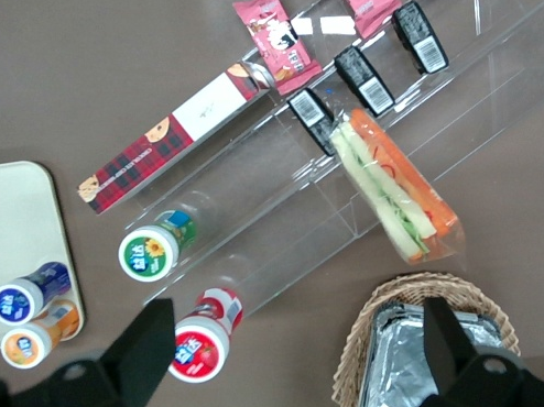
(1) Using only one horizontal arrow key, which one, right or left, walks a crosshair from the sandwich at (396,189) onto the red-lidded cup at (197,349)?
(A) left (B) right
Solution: A
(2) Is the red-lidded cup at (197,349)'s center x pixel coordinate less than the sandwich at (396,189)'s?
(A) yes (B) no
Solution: A
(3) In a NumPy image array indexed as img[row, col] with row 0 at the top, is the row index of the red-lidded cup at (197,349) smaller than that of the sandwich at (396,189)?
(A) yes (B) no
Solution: B
